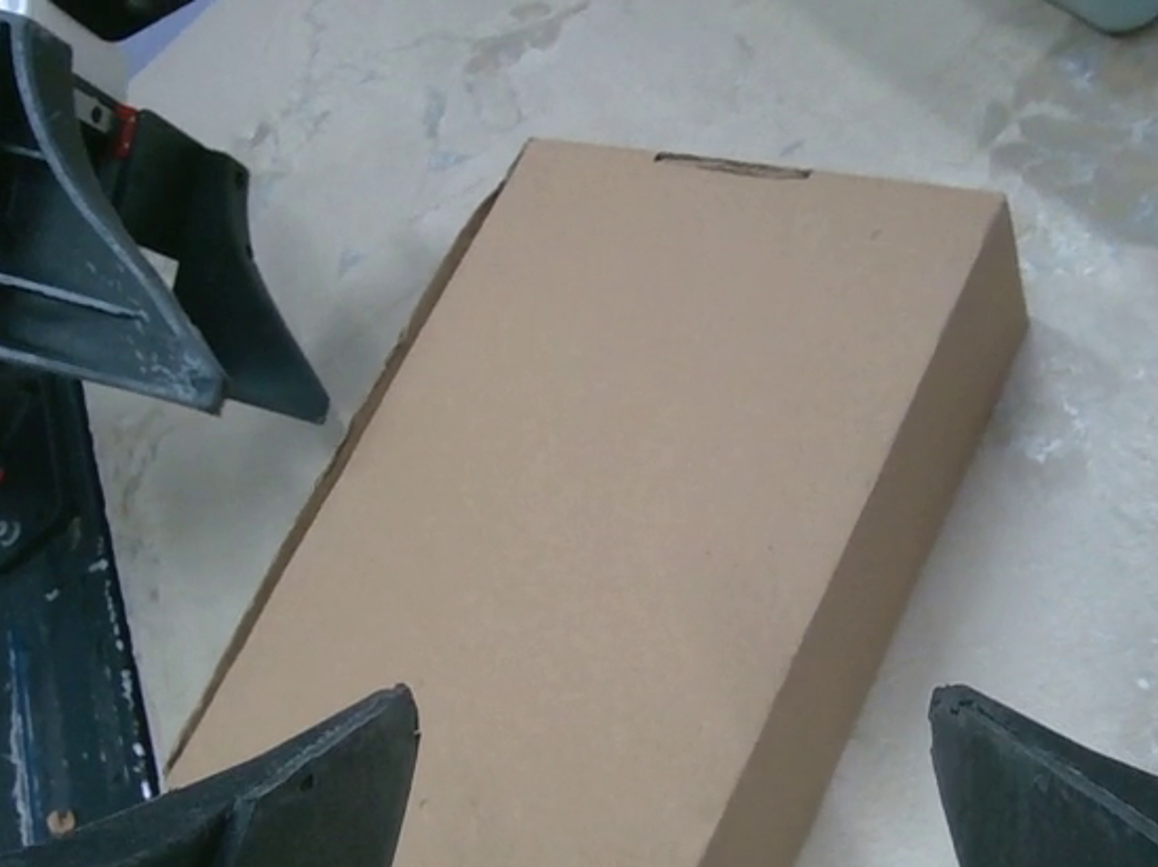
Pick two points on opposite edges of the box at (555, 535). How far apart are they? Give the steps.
Real span ≈ 18.8 cm
Edges: (354, 447), (871, 675)
Apparent span = √((871 - 354)² + (675 - 447)²) = 565 px
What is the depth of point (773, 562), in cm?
23.7
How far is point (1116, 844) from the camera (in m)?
0.080
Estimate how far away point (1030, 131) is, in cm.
32.7
